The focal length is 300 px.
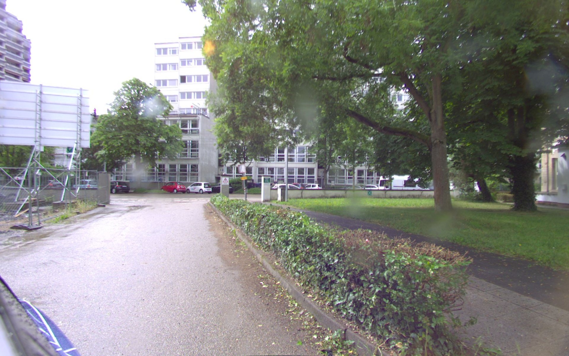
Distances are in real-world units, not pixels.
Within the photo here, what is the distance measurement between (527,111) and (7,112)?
27.2 meters

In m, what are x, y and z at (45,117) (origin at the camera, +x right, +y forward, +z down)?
(-13.66, 17.23, -3.38)

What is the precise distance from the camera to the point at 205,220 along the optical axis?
1132cm

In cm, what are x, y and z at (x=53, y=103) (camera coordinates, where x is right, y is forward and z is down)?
(-1331, 1737, -419)

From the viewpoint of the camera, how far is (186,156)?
46.4 meters

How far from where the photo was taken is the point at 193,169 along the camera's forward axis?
54.4m

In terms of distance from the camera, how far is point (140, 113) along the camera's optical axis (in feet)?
131

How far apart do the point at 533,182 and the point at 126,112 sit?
3646cm

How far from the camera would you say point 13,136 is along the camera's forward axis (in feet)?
54.9

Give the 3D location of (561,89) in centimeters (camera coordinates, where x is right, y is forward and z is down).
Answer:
(1189, 1248, -359)

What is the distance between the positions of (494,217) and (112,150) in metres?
39.6

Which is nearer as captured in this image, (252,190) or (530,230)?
(530,230)

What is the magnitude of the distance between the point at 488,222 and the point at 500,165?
5.74 m

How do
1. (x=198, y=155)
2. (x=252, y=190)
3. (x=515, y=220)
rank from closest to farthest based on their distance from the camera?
(x=515, y=220)
(x=252, y=190)
(x=198, y=155)

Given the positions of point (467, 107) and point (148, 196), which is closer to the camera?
point (467, 107)

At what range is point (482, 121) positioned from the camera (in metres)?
12.7

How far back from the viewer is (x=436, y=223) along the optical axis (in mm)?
8592

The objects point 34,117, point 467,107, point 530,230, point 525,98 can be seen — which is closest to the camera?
point 530,230

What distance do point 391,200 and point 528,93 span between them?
1141 centimetres

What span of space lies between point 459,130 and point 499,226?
645cm

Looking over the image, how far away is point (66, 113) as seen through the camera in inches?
691

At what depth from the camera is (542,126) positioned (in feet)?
39.3

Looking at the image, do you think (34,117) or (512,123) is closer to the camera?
(512,123)
